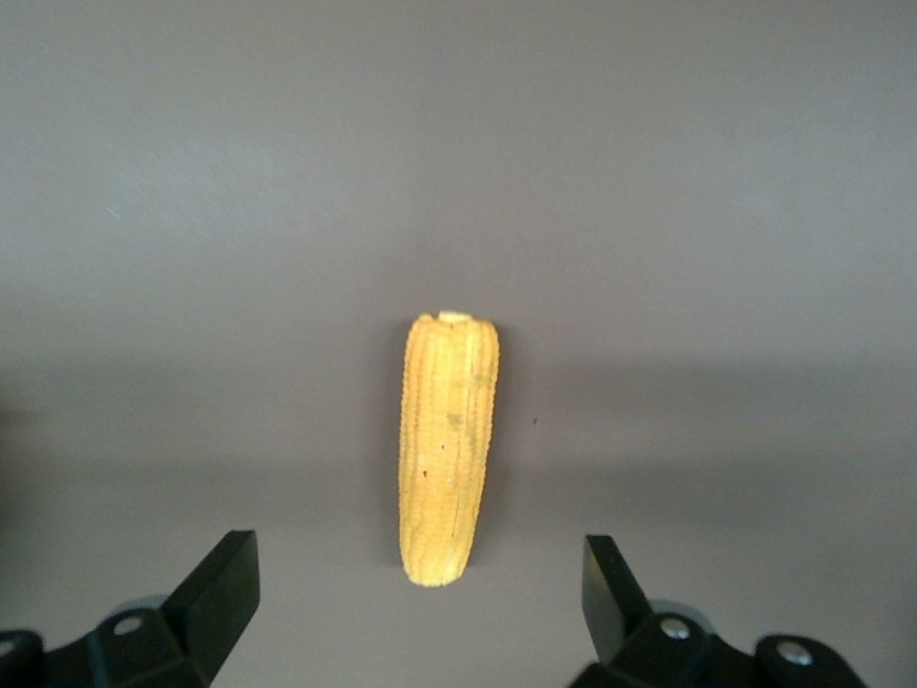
Input: Give me the fingertip distance to the corn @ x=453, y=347.
A: 12 inches
B: 5 inches
C: 8 inches
D: 19 inches
Output: B: 5 inches
